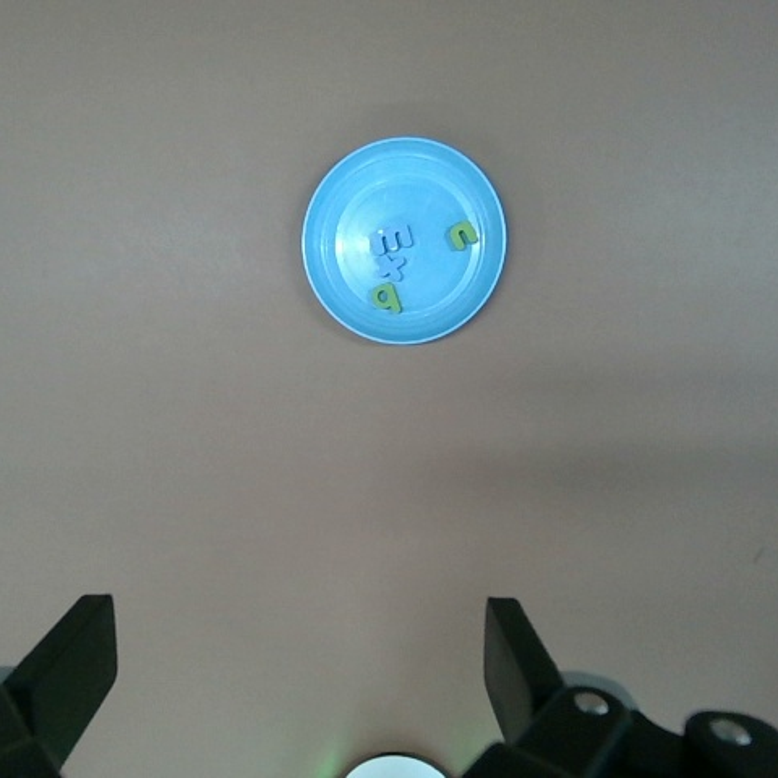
Set the gripper width for the blue plate at (404, 235): how wide is it? -> roughly 7.9 in
Please report the distance between the lens and the blue plate at (404, 235). -> roughly 25.0 in
